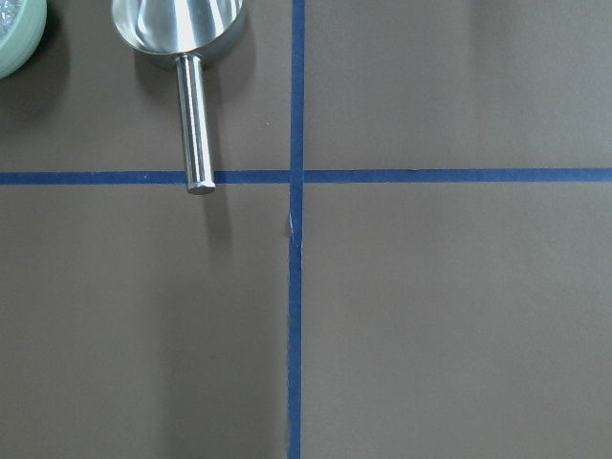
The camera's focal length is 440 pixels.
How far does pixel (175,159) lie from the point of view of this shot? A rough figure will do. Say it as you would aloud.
Thirty-four centimetres.
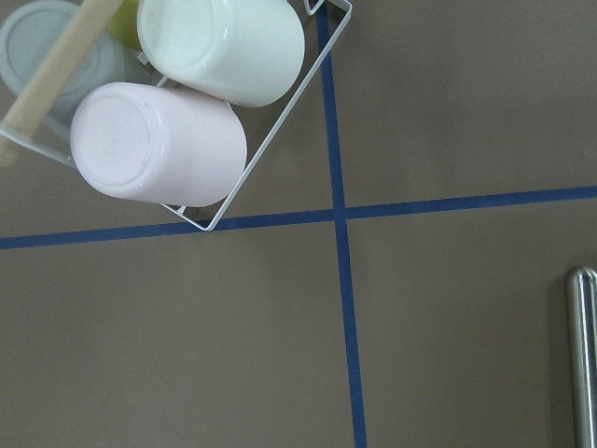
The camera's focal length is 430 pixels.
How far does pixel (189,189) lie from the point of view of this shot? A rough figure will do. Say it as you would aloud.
Twenty-four centimetres.
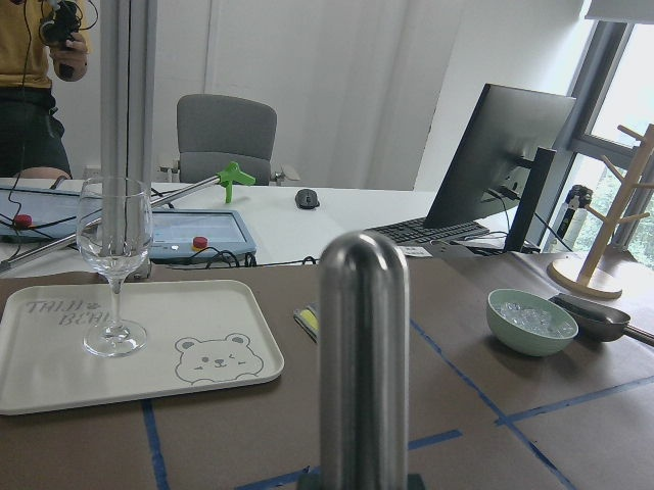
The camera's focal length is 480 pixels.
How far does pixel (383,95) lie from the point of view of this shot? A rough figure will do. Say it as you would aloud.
Two hundred sixty-one centimetres.
